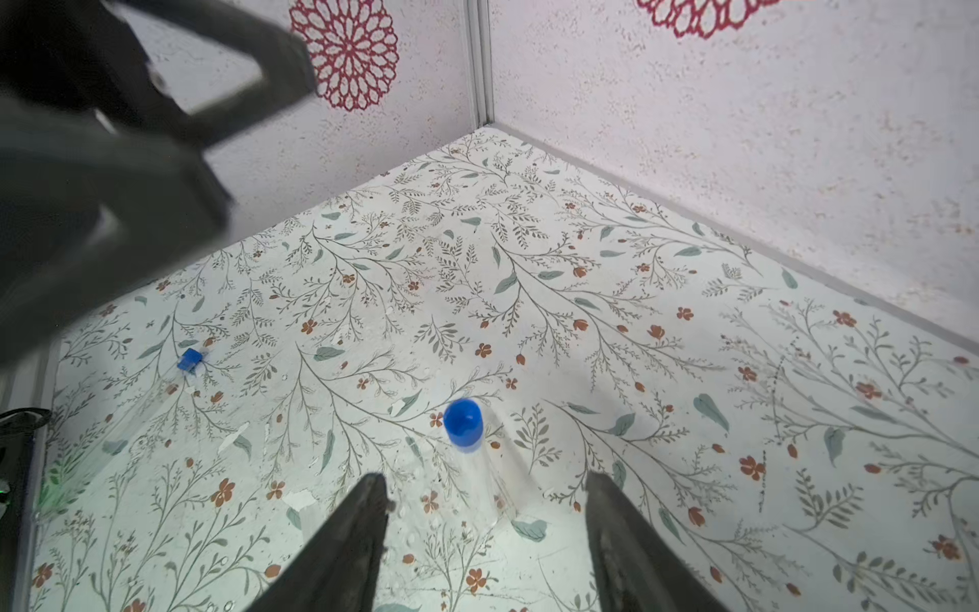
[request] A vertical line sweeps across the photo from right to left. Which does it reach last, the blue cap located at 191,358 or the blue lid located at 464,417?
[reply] the blue cap
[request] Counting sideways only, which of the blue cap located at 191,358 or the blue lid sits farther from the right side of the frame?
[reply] the blue cap
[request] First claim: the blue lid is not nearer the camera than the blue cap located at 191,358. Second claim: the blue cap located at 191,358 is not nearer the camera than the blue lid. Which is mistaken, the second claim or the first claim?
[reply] the first claim
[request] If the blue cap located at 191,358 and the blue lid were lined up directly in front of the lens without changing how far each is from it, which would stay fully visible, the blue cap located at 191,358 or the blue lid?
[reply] the blue lid
